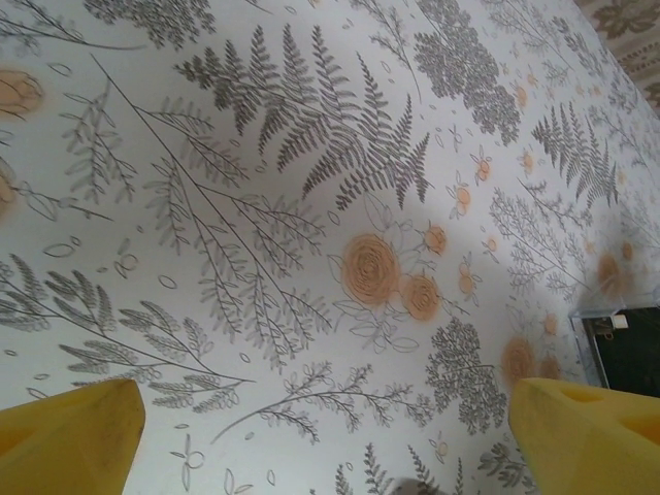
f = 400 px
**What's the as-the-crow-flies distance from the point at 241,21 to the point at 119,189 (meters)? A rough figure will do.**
0.11

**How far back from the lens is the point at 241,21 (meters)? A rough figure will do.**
0.20

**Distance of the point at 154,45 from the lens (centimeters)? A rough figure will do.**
17

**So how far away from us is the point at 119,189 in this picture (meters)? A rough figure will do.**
0.16

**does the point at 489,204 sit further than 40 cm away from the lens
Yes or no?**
no

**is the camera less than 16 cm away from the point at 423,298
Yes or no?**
no

